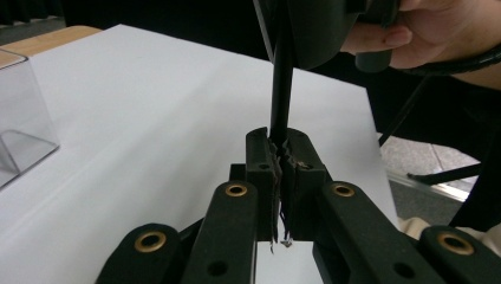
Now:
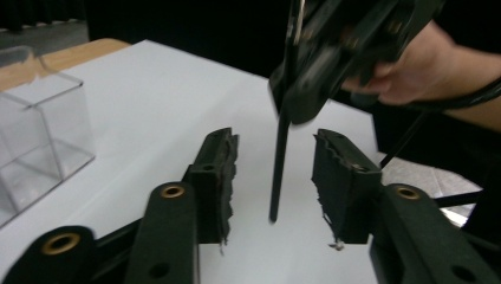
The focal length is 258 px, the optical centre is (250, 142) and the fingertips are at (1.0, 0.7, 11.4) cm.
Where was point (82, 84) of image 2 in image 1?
[27, 59]
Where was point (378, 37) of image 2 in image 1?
out of view
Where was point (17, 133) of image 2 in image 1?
out of view
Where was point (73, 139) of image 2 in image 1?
[34, 129]
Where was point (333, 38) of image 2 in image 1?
out of view
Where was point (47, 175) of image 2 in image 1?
[3, 169]
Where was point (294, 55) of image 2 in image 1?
out of view
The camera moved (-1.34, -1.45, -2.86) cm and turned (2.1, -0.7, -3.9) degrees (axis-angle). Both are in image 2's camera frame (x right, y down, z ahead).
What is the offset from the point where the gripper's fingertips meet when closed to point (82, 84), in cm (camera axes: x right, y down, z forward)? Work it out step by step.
In image 1: (27, 59)
Lens distortion: small
With the camera's turn undone = (27, 59) rotated by (-2.1, 0.7, 3.9) degrees = (41, 56)
Disparity in x = 41 - 82 = -41 px
Pixels from centre = 41 - 250 = -209 px
Depth = (focal length × move right - pixels from centre × move ahead) / disparity = (258 × (-1.34) - (-209) × (-2.86)) / (-41) = (-345.72 - 597.74) / (-41) = -943.46 / (-41) = 23.0 cm
Right of the camera ≈ -15.2 cm
Down from the camera ≈ -5.2 cm
From the fingertips = (right, down, depth) - fingertips = (-15.2, -5.2, 23.0) - (1.0, 0.7, 11.4) = (-16.2, -5.9, 11.6) cm
Between the fingers? no
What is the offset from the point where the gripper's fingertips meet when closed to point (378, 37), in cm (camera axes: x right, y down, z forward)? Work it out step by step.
In image 1: out of view, so can't triangulate
Depth by eye ≈ 13.7 cm
Right of the camera ≈ 6.9 cm
Down from the camera ≈ -5.7 cm
From the fingertips = (right, down, depth) - fingertips = (6.9, -5.7, 13.7) - (1.0, 0.7, 11.4) = (5.9, -6.4, 2.3) cm
Between the fingers? no
